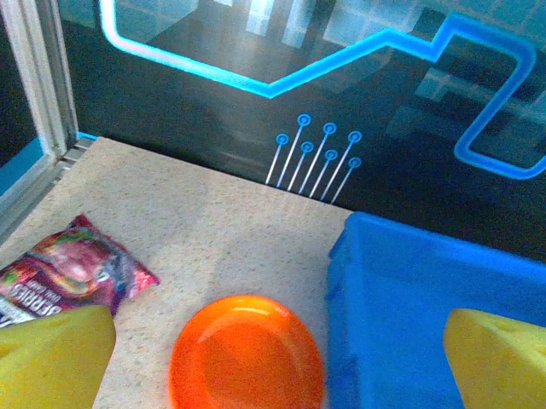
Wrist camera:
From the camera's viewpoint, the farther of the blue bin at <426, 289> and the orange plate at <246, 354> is the blue bin.
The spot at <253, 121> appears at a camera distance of 45.6 centimetres.
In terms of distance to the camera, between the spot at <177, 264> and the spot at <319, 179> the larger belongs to the spot at <319, 179>.
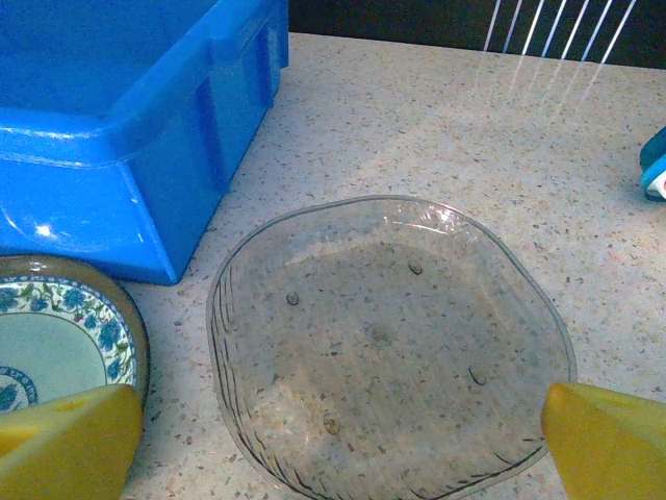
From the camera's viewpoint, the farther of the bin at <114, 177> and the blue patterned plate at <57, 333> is the blue patterned plate.
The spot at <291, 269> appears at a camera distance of 21.3 centimetres.
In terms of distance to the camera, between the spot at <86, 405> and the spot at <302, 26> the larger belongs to the spot at <302, 26>.
